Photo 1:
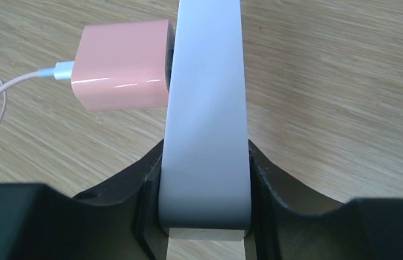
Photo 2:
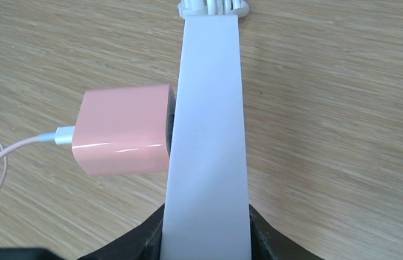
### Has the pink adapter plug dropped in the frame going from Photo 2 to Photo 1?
no

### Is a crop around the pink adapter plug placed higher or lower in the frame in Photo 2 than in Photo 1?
lower

